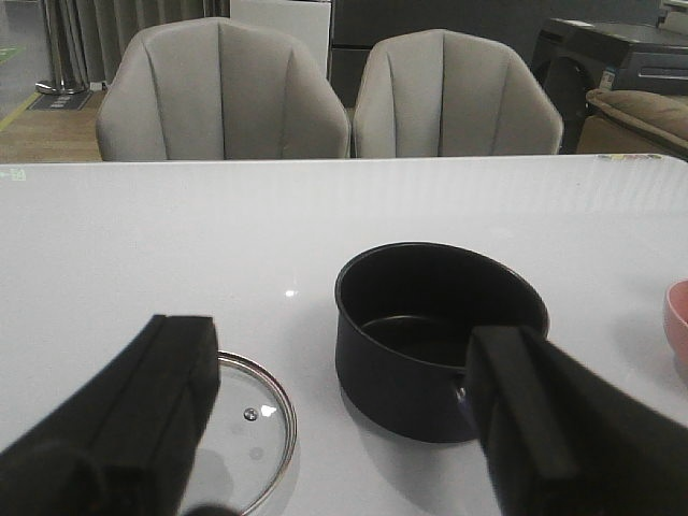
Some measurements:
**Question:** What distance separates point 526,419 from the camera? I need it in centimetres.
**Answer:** ~8.6 cm

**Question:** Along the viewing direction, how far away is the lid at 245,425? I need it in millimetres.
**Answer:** ~414 mm

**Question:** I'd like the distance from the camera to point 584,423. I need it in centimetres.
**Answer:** ~8.0 cm

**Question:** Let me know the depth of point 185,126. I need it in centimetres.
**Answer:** ~107.6 cm

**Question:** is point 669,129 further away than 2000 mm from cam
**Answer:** No

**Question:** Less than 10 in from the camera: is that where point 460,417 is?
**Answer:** No

